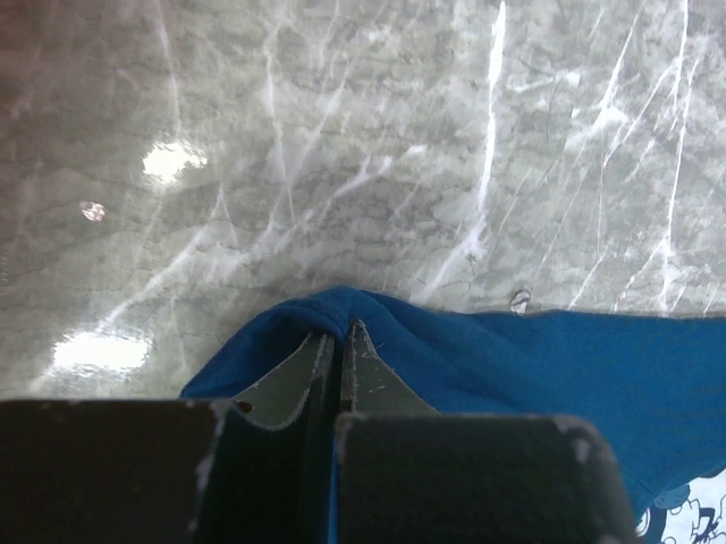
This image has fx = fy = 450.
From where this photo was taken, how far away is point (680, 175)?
0.22 meters
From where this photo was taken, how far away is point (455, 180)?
0.18 meters
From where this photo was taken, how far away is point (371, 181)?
0.17 meters
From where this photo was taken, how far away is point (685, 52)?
0.21 meters
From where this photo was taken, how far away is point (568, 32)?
0.19 meters
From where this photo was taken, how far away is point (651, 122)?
0.21 meters
